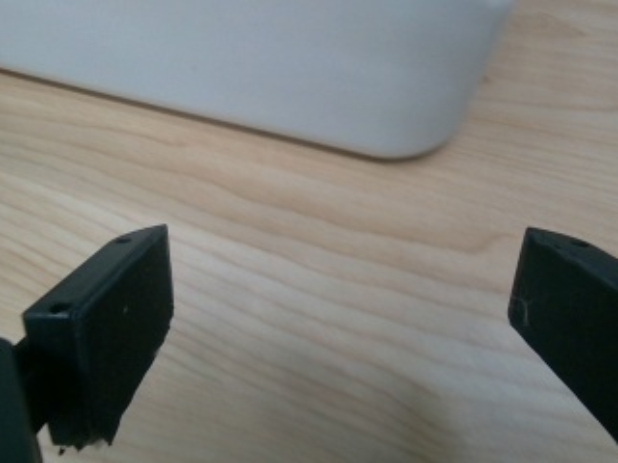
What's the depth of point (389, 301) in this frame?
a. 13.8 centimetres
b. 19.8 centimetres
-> a
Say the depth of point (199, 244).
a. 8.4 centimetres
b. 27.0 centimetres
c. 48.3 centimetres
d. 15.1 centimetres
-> d
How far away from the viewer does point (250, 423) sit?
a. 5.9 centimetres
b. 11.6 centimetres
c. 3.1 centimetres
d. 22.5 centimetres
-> b
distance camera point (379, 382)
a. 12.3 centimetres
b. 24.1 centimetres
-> a
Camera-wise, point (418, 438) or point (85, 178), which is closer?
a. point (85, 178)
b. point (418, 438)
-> b
